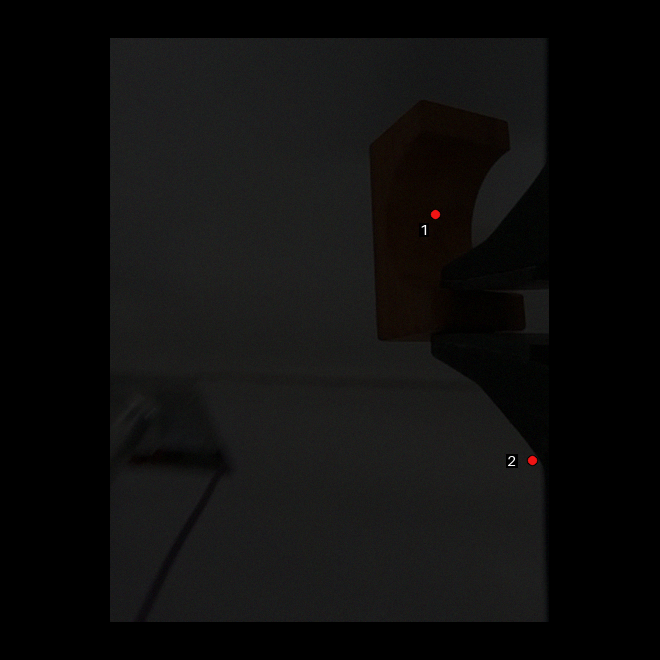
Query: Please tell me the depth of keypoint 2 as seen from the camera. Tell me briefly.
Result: The depth is 44.4 cm.
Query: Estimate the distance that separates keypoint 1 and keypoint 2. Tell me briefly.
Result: approx 34.7 cm
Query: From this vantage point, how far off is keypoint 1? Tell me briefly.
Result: 15.7 cm.
